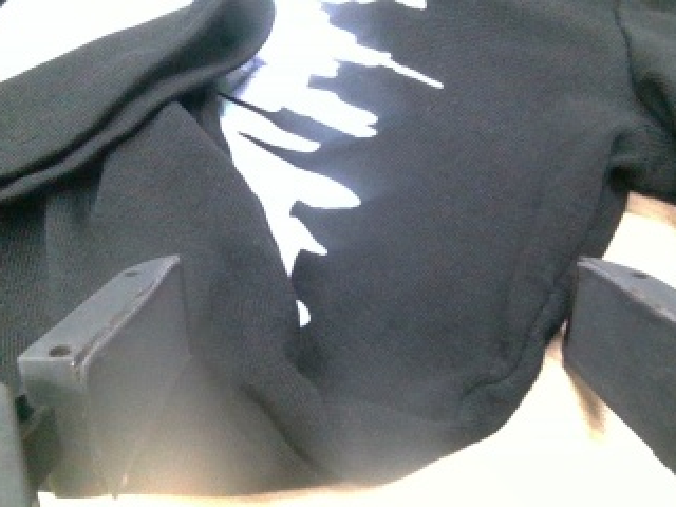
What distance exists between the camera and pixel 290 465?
3.05 inches

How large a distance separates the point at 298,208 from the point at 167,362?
0.055 metres

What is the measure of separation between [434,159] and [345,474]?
8.3cm

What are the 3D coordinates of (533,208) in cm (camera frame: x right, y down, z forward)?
(4.9, -1.1, 11.6)

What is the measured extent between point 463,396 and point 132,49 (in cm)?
12.2

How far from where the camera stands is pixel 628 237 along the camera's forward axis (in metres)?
0.117

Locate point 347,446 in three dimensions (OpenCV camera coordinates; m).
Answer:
(0.002, 0.032, 0.077)

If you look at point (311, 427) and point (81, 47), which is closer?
point (311, 427)

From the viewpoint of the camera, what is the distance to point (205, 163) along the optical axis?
10.4 centimetres

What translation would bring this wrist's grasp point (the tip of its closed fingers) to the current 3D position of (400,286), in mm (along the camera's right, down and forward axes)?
(6, -1, -6)

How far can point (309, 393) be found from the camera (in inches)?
3.14

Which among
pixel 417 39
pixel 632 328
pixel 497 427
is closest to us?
pixel 632 328

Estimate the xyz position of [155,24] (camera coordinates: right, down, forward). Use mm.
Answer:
(-49, -62, 123)

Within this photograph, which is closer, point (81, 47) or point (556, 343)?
point (556, 343)

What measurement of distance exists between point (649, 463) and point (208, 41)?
144mm

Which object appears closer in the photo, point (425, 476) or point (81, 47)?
point (425, 476)

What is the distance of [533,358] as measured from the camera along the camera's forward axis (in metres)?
0.098

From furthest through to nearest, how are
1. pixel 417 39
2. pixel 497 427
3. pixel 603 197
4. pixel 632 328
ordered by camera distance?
pixel 417 39 > pixel 603 197 > pixel 497 427 > pixel 632 328

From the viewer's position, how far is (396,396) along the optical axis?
0.319ft

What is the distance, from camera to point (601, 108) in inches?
4.90

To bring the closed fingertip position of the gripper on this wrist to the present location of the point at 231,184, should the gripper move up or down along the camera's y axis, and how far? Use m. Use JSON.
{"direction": "up", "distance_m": 0.024}

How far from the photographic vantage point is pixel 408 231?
11.4 cm

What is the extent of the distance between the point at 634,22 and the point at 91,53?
0.162m

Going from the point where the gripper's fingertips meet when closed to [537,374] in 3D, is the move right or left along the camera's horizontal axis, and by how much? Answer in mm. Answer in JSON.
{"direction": "right", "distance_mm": 35}

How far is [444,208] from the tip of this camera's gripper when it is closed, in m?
0.028

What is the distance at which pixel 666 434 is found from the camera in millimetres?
67
